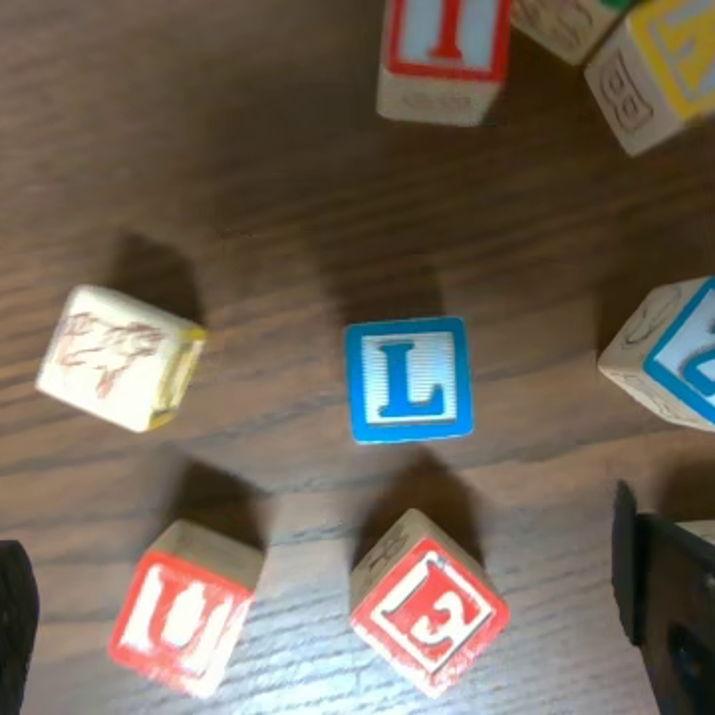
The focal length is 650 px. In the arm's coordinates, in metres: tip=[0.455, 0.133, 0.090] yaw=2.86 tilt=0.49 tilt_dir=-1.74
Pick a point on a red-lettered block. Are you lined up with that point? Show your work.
Red-lettered block: pixel (185, 608)
Going straight down, the gripper lands at: (333, 489)
Gap right in the picture ≈ -0.036 m
Gap up in the picture ≈ -0.026 m
Picture right, in the arm's axes = (cos(yaw), sin(yaw)) = (cos(2.86), sin(2.86)) = (-0.961, 0.278)
Picture up, in the arm's axes = (-sin(yaw), cos(yaw)) = (-0.278, -0.961)
Move = gap right × picture right + gap up × picture up = -0.036 × (-0.961, 0.278) + (-0.026) × (-0.278, -0.961) = (0.042, 0.015) m
New position = tip + move = (0.455, 0.133) + (0.042, 0.015) = (0.497, 0.148) m
Distance to move = √(0.042² + 0.015²) = 0.045 m
Lined up (within 0.02 m)? 0.045 ≥ 0.02, so no
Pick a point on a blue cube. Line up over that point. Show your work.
Blue cube: pixel (406, 354)
Going straight down, the gripper lands at: (333, 489)
Gap right in the picture ≈ 0.019 m
Gap up in the picture ≈ 0.038 m
Picture right, in the arm's axes = (cos(yaw), sin(yaw)) = (cos(2.86), sin(2.86)) = (-0.961, 0.278)
Picture up, in the arm's axes = (-sin(yaw), cos(yaw)) = (-0.278, -0.961)
Move = gap right × picture right + gap up × picture up = 0.019 × (-0.961, 0.278) + 0.038 × (-0.278, -0.961) = (-0.029, -0.031) m
New position = tip + move = (0.455, 0.133) + (-0.029, -0.031) = (0.426, 0.102) m
Distance to move = √((-0.029)² + (-0.031)²) = 0.042 m
Lined up to begin with (within 0.02 m)? 0.042 ≥ 0.02, so no
